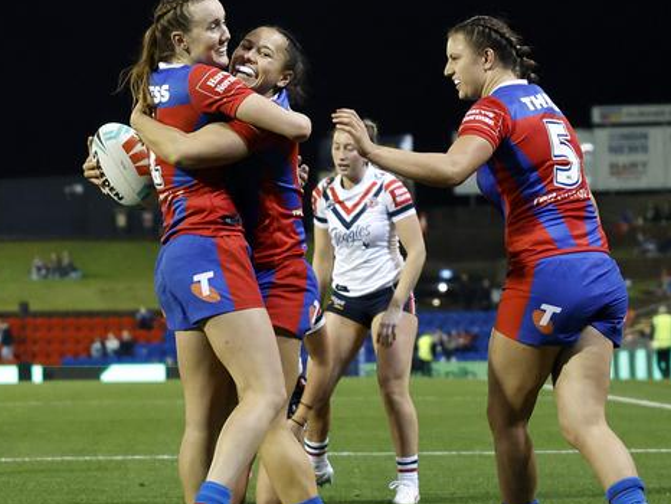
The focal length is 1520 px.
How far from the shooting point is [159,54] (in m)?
5.67

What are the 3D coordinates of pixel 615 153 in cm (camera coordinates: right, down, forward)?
(1051, -370, 5733)

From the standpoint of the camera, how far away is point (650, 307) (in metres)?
44.7

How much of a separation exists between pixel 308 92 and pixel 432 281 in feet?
152

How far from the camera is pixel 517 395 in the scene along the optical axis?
18.9 feet

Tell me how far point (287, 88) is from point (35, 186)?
58124 mm

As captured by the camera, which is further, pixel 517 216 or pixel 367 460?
pixel 367 460

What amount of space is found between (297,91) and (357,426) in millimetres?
9278

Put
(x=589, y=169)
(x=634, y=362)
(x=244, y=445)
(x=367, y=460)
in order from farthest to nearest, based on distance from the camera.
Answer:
(x=589, y=169)
(x=634, y=362)
(x=367, y=460)
(x=244, y=445)

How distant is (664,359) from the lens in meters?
31.9

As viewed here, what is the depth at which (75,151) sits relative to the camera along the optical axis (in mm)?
64518

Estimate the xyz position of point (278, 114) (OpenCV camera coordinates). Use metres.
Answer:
(-0.20, -0.48, 5.30)

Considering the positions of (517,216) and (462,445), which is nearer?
(517,216)

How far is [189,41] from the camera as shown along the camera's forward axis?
5601 millimetres

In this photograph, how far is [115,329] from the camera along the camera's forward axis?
44434mm

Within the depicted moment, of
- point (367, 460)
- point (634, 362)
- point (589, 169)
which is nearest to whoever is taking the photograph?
point (367, 460)

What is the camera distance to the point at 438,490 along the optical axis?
917cm

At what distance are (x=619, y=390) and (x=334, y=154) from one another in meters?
14.4

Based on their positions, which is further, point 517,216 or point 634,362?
point 634,362

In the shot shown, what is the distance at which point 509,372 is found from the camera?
5746 millimetres

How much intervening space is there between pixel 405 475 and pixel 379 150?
3584 mm

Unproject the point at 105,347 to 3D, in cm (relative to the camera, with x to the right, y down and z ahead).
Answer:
(-610, 254, 4034)

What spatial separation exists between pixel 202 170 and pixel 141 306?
149ft
